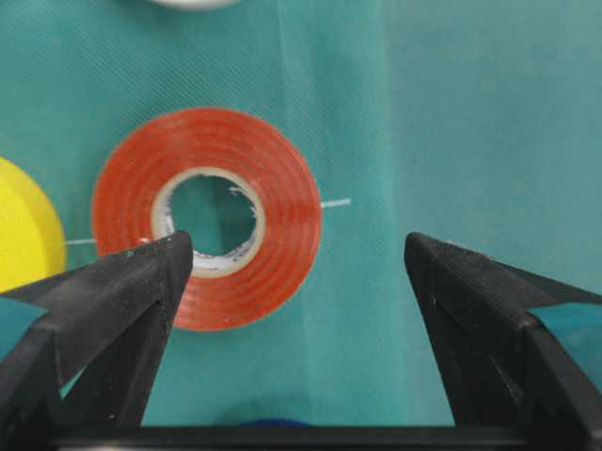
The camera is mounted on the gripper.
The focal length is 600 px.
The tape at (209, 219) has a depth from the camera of 9 in.
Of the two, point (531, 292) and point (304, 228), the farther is point (304, 228).
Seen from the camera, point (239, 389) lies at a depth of 9 in.
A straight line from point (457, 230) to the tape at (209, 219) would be 4 in long.
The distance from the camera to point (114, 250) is 8 in.
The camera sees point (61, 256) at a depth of 8 in.
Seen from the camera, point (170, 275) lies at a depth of 5 in.
